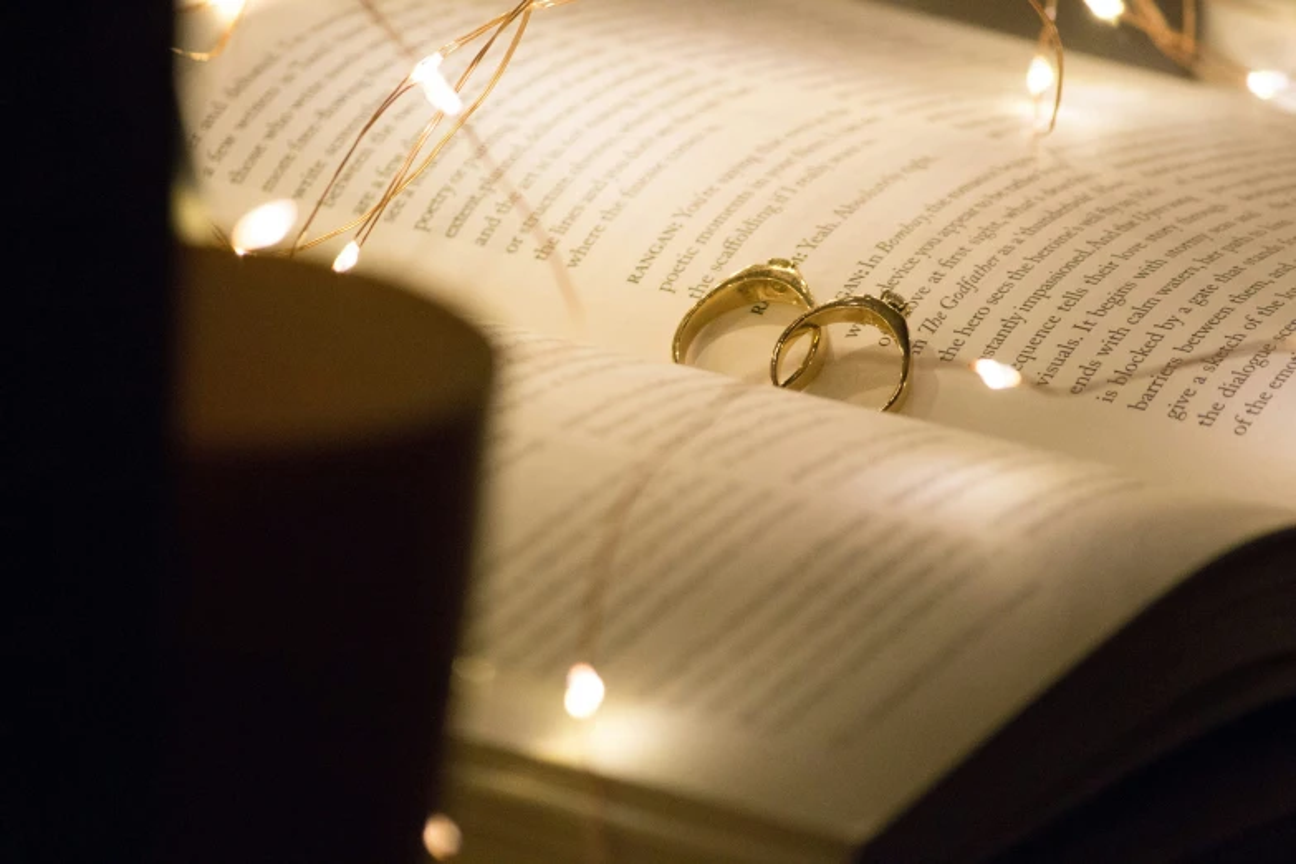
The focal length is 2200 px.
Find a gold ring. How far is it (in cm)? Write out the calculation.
Pixel: (752, 295)
Edges: (681, 318), (813, 300)
Size in the image = sqrt((813 - 681)^2 + (318 - 300)^2) = 133 px
True size: about 2.0 cm
Distance = focal length * true size / size in the image = 2200 * 2.0 / 133 = 33.1 cm
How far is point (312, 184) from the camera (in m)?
0.36
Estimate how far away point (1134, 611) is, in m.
0.25
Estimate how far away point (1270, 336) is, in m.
0.32
